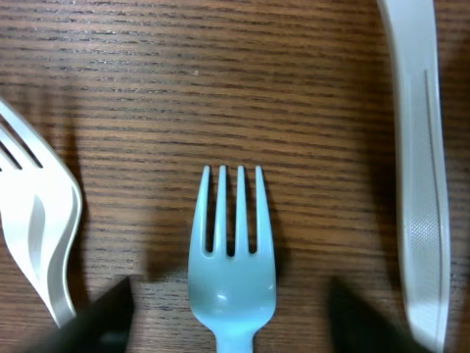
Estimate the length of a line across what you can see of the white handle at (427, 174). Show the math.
True size ~ 1.1 cm
Endpoints: (397, 177), (444, 173)
Size in the image = sqrt((444 - 397)**2 + (177 - 173)**2) = 47 px
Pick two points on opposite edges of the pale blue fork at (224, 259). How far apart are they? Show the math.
True size ~ 2.4 cm
Endpoints: (189, 259), (273, 259)
Size in the image = 273 - 189 = 84 px
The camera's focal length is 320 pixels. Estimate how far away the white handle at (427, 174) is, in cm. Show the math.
Distance from the camera = focal length * true size / size in the image = 320 * 1.1 / 47 = 7.5 cm
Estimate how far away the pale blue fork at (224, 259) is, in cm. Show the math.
Distance from the camera = focal length * true size / size in the image = 320 * 2.4 / 84 = 9.1 cm
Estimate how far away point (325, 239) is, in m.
0.096
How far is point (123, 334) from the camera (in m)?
0.081
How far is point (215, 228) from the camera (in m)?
0.092
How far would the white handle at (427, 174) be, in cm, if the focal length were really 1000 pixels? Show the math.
Distance from the camera = focal length * true size / size in the image = 1000 * 1.1 / 47 = 23.4 cm
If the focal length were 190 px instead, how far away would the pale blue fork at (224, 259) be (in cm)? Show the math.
Distance from the camera = focal length * true size / size in the image = 190 * 2.4 / 84 = 5.4 cm
